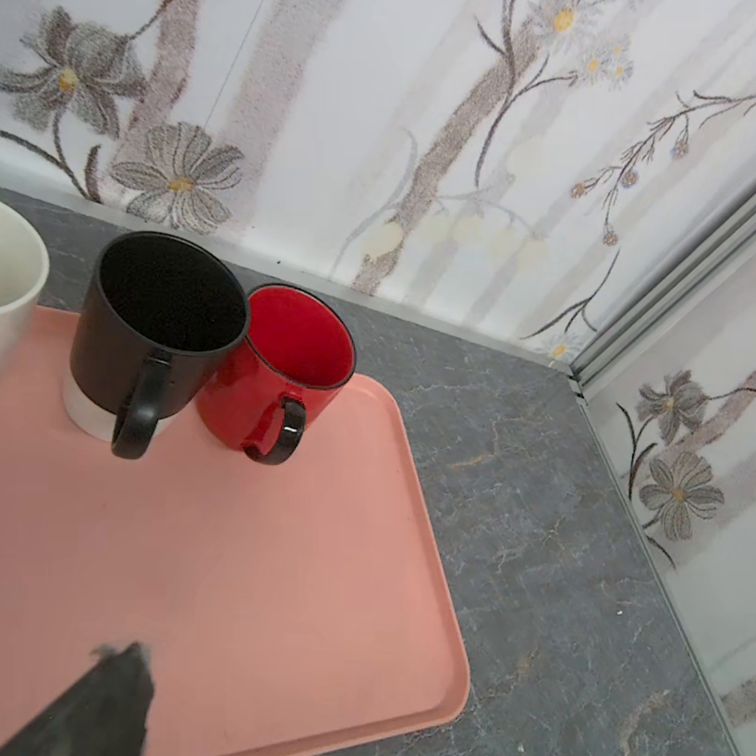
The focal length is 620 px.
Which sits closer to the frame's left border: the black mug near <164, 310> or the red mug near <281, 375>?
(1) the black mug
(2) the red mug
1
Starting at the black mug near <164, 310> and applying the offset to the red mug near <281, 375> twice, on which side of the red mug near <281, 375> do you land, left or right?
(1) right
(2) left
1
